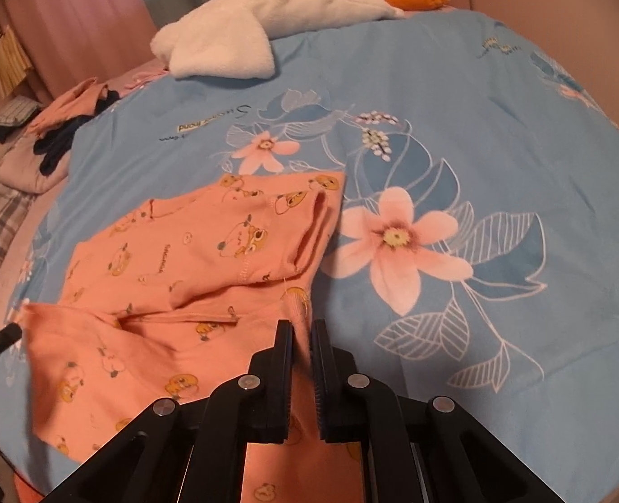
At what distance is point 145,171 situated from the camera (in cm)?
37.8

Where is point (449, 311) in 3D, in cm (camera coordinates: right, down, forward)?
(8.8, 3.7, 15.6)

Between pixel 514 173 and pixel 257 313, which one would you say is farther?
pixel 514 173

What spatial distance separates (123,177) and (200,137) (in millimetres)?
155

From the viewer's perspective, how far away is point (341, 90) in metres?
0.343

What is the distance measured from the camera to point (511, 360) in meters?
0.126

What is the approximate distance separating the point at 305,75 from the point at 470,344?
17.77 inches

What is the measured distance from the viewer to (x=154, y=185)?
343 millimetres

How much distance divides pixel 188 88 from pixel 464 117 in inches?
19.93

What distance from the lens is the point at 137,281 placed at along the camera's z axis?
0.225 meters

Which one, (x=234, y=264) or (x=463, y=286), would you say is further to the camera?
(x=234, y=264)

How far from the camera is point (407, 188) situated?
22.4 cm

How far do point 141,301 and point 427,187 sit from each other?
0.869 ft

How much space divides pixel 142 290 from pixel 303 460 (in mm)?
192

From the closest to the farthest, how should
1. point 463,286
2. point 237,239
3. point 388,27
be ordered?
point 463,286 < point 237,239 < point 388,27

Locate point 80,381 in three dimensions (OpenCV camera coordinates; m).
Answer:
(-0.224, 0.127, 0.181)

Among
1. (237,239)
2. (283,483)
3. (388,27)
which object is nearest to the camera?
(283,483)

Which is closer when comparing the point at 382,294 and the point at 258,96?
the point at 382,294

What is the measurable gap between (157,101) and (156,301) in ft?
1.677

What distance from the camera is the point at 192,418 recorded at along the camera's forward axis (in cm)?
6.7

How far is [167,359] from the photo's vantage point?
176mm

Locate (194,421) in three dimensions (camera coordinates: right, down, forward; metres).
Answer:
(-0.034, 0.050, 0.066)

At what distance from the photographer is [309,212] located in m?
0.209
